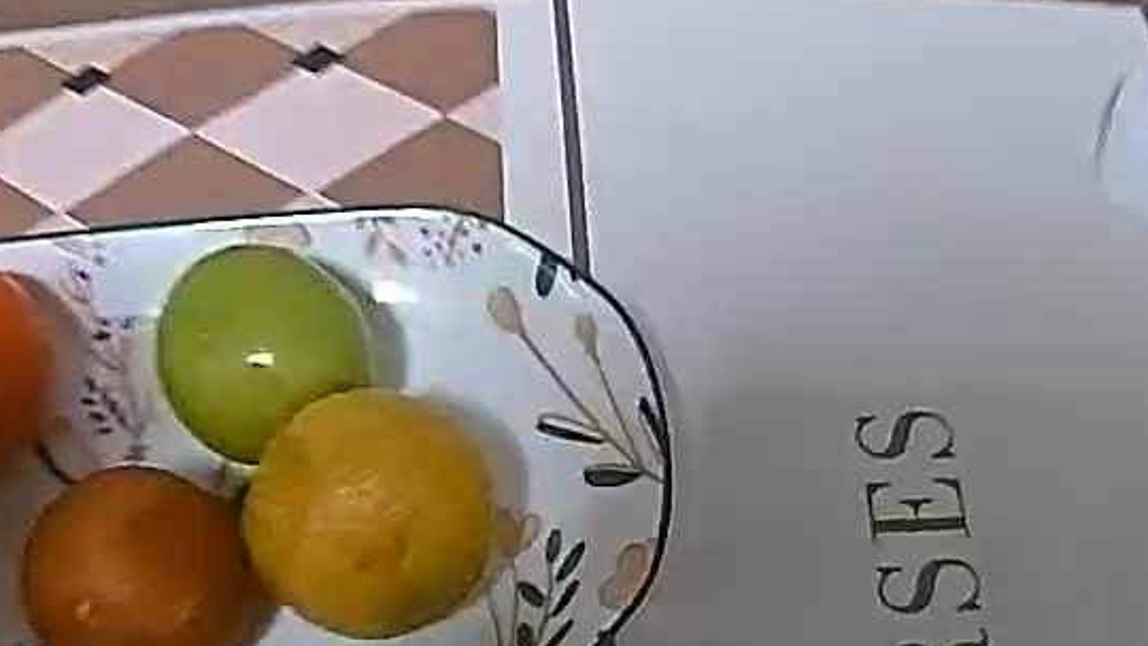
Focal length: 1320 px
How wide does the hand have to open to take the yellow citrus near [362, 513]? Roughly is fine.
About 2 inches

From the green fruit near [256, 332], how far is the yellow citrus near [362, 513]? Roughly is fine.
About 2 inches

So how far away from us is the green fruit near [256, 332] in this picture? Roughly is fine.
About 12 inches

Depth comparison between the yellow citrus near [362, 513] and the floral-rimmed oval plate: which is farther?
The floral-rimmed oval plate

